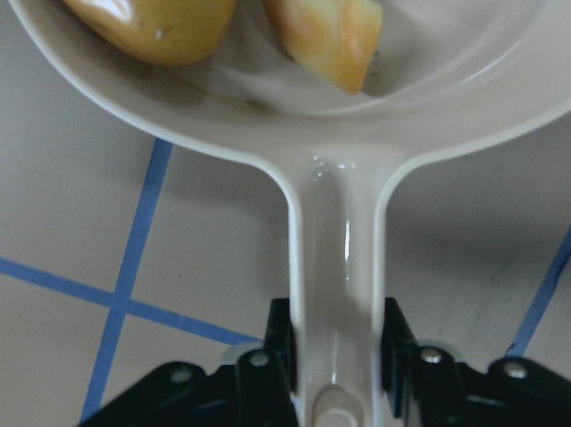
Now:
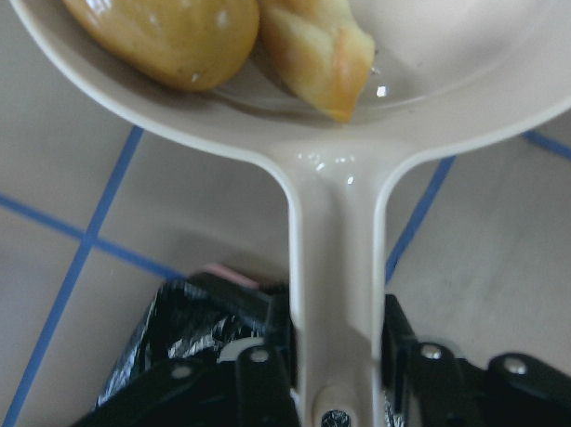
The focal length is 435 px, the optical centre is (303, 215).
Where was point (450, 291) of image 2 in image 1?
out of view
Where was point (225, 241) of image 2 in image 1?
out of view
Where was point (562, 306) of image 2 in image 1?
out of view
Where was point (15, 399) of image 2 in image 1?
out of view
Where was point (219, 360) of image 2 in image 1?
on the gripper
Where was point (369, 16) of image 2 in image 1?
out of view
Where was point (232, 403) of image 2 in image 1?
on the gripper
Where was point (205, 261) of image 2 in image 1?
out of view
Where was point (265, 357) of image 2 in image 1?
on the gripper
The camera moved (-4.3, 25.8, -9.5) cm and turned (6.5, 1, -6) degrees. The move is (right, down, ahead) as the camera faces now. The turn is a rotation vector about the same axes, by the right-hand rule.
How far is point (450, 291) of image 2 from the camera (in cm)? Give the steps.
In image 1: out of view, so can't triangulate
Depth by eye: about 37.0 cm
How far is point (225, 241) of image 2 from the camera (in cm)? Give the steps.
In image 1: out of view, so can't triangulate
Depth by eye: about 36.3 cm
